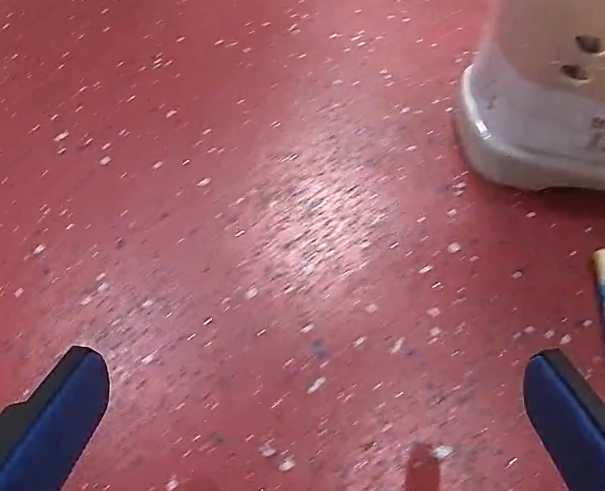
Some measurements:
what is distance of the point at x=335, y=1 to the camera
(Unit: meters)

0.32 meters from the camera.

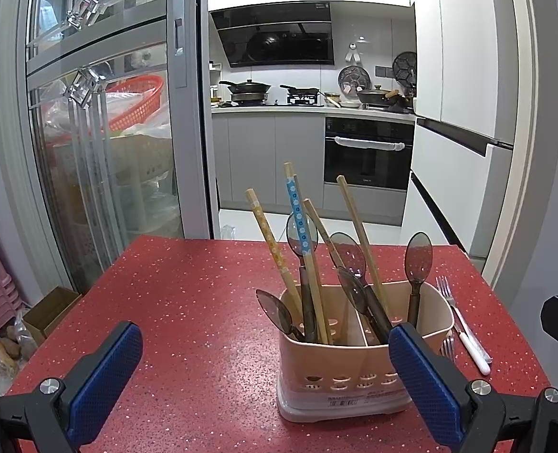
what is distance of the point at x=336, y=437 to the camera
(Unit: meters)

0.24 meters from the camera.

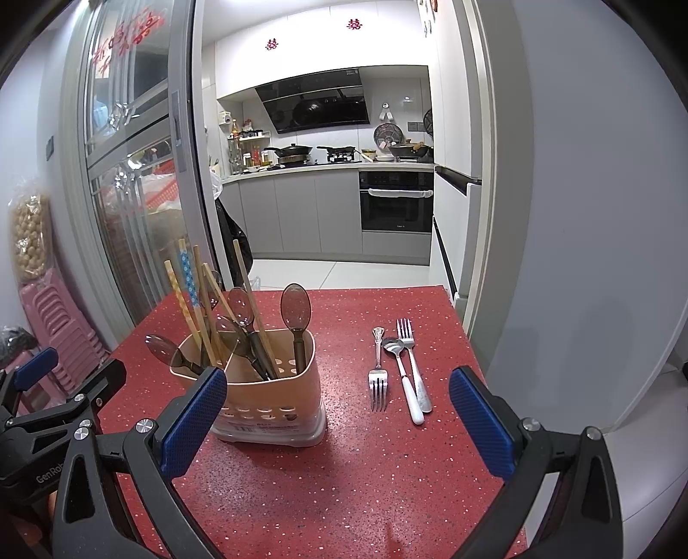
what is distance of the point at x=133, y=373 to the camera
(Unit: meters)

0.40 meters from the camera.

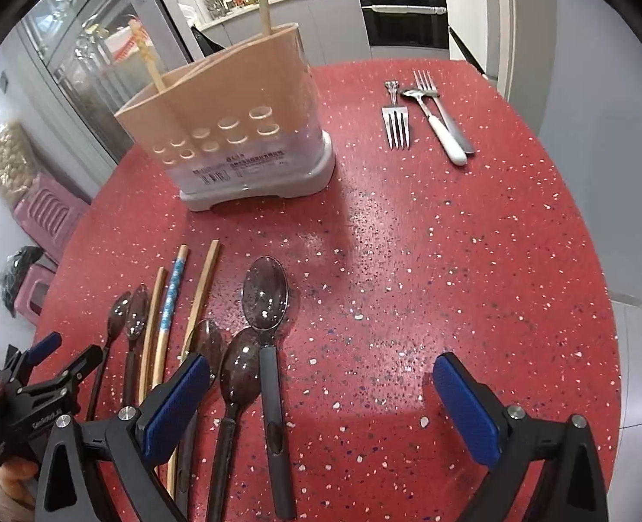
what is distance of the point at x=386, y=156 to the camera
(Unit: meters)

0.23 meters from the camera.

